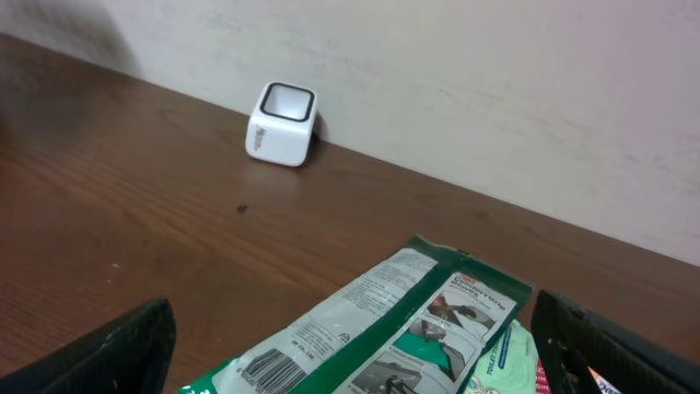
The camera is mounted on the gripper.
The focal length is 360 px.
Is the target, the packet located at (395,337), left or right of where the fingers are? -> Right
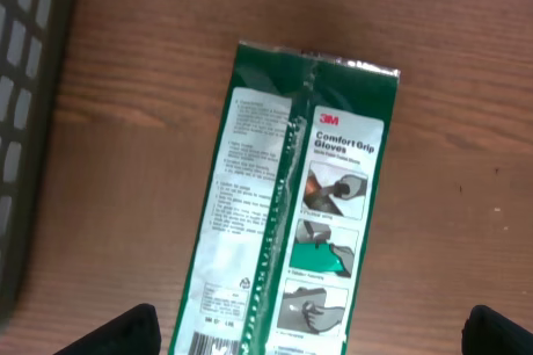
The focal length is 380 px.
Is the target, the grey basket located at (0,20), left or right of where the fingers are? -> Left
